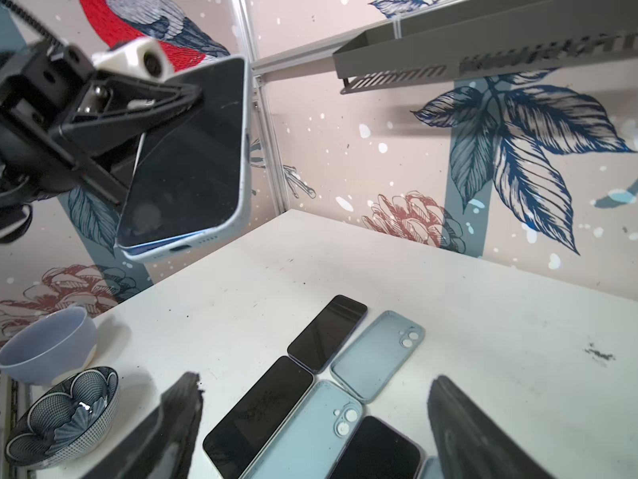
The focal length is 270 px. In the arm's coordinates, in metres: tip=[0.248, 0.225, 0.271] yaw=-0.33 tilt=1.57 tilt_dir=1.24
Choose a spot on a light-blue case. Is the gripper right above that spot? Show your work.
Light-blue case: at (374, 356)
Spot straight below the gripper: below the image
Gap right in the image ≈ 0.063 m
Gap up in the image ≈ 0.221 m
Image right, in the arm's axes = (cos(yaw), sin(yaw)) = (cos(-0.33), sin(-0.33)) = (0.946, -0.324)
Image up, in the arm's axes = (-sin(yaw), cos(yaw)) = (0.324, 0.946)
Move = gap right · image right + gap up · image up = 0.063 · (0.946, -0.324) + 0.221 · (0.324, 0.946) = (0.131, 0.189) m
New position = tip + move = (0.248, 0.225) + (0.131, 0.189) = (0.379, 0.414) m
Length of the move = √(0.131² + 0.189²) = 0.230 m
Lined up (within 0.02 m)? 0.230 ≥ 0.02, so no
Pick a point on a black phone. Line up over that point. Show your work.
Black phone: at (318, 341)
Spot straight below the gripper: below the image
Gap right in the image ≈ -0.020 m
Gap up in the image ≈ 0.253 m
Image right, in the arm's axes = (cos(yaw), sin(yaw)) = (cos(-0.33), sin(-0.33)) = (0.946, -0.324)
Image up, in the arm's axes = (-sin(yaw), cos(yaw)) = (0.324, 0.946)
Move = gap right · image right + gap up · image up = -0.020 · (0.946, -0.324) + 0.253 · (0.324, 0.946) = (0.063, 0.246) m
New position = tip + move = (0.248, 0.225) + (0.063, 0.246) = (0.311, 0.471) m
Length of the move = √(0.063² + 0.246²) = 0.254 m
Lined up to begin with (within 0.02 m)? 0.254 ≥ 0.02, so no
